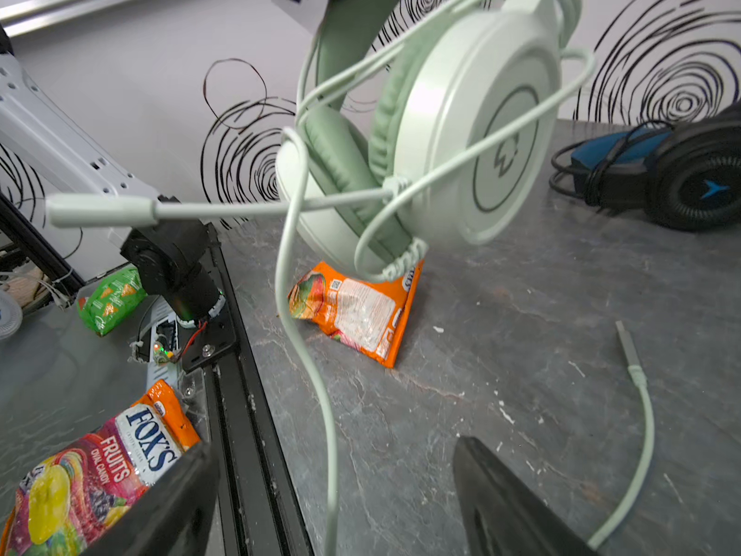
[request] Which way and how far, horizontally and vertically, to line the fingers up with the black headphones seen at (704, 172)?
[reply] Right by 35.1 centimetres / up by 3.7 centimetres
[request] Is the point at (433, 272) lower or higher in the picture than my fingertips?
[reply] Higher
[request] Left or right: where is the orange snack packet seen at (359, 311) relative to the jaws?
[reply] Right
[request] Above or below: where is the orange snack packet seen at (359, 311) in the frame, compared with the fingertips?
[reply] Above
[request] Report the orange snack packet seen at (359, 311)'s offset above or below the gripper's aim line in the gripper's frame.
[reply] Down by 9.3 centimetres
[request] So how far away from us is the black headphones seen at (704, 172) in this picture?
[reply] 29.2 centimetres
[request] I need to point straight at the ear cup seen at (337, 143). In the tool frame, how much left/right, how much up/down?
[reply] Right by 0.3 centimetres / up by 7.3 centimetres
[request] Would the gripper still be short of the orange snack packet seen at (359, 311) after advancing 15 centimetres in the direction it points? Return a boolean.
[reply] True
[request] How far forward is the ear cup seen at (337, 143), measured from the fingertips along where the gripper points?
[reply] 10.3 centimetres
